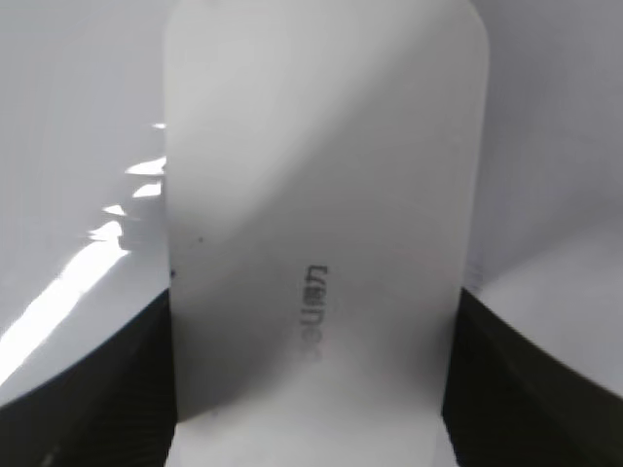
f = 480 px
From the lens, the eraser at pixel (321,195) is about 10.0 centimetres away.
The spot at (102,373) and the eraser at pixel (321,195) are 5.2 centimetres apart.
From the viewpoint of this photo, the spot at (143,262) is 13.9 centimetres away.
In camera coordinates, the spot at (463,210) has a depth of 10.1 centimetres.
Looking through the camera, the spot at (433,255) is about 10.3 centimetres away.
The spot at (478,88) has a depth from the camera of 9.7 centimetres.
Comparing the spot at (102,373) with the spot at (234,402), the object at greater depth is the spot at (234,402).
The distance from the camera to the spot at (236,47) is 9.5 centimetres.
